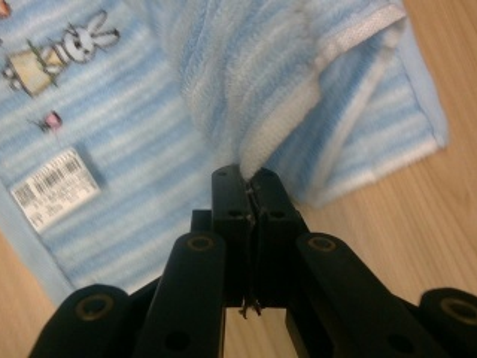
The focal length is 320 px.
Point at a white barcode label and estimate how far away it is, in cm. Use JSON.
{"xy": [54, 185], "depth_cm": 16.2}
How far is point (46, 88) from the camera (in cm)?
16.2
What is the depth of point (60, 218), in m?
0.16
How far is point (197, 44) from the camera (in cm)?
14.0
